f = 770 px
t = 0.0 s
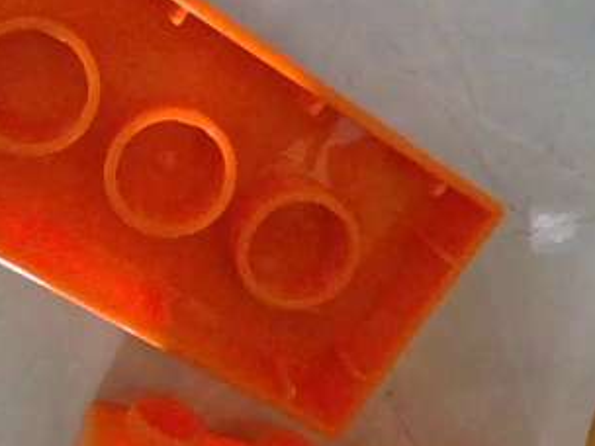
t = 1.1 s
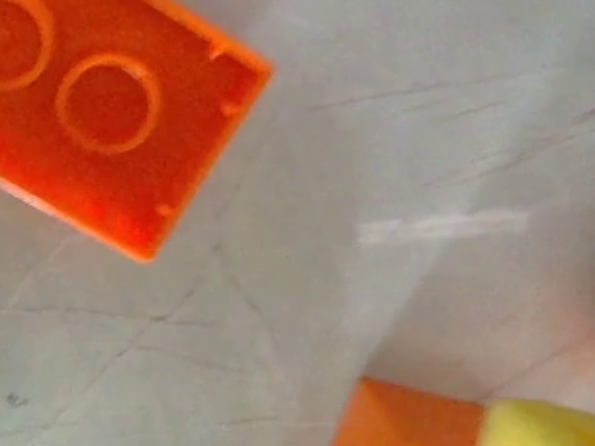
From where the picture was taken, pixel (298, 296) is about 0.127 meters away.
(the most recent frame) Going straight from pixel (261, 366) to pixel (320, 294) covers 0.015 meters.
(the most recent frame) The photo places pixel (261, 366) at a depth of 0.129 meters.
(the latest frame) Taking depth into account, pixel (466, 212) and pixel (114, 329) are 0.060 meters apart.
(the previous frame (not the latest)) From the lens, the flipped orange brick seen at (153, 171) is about 0.078 meters away.
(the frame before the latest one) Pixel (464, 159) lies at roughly 0.096 meters from the camera.
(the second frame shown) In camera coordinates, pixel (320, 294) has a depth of 0.128 meters.
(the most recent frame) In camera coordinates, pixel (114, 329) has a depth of 0.120 meters.
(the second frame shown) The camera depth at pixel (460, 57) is 0.121 meters.
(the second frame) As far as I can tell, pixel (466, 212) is 0.130 meters from the camera.
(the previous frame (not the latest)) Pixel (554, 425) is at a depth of 0.113 meters.
